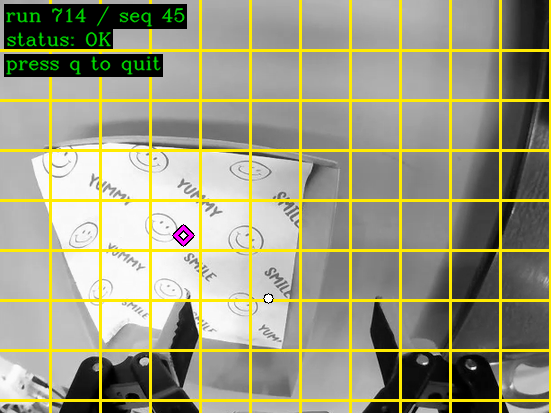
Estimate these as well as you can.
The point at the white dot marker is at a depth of 0.18 metres.
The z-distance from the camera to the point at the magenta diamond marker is 0.17 metres.
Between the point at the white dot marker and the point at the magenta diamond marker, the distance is 0.06 metres.
